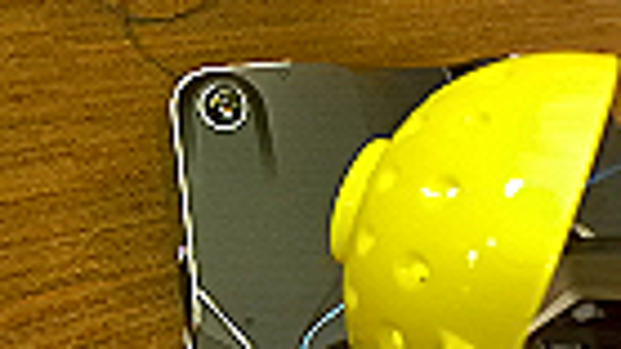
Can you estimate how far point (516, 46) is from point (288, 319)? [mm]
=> 818 millimeters
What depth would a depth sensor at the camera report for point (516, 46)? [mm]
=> 914 millimeters
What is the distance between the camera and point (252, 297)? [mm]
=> 422 millimeters
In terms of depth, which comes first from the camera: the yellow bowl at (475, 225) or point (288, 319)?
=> the yellow bowl at (475, 225)
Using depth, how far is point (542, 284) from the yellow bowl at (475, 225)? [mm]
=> 14 millimeters
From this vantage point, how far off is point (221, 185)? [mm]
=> 454 millimeters
